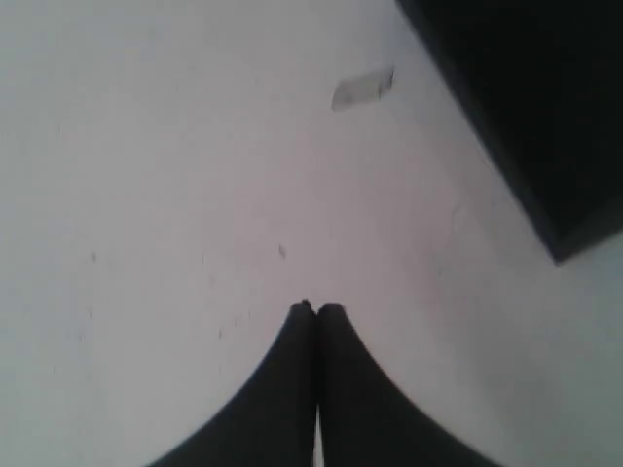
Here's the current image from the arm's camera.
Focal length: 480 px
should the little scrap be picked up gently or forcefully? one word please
gently
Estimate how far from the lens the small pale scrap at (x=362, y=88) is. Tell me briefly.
Maybe 377 mm.
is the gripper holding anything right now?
no, it doesn't look like there's anything in the gripper.
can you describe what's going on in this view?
the camera is looking at a pale surface with faint streaks and specks on it. a small greyish scrap sits near the top, and a big black object with a straight edge pokes in from the upper right. the dark tip of the gripper comes up from the bottom.
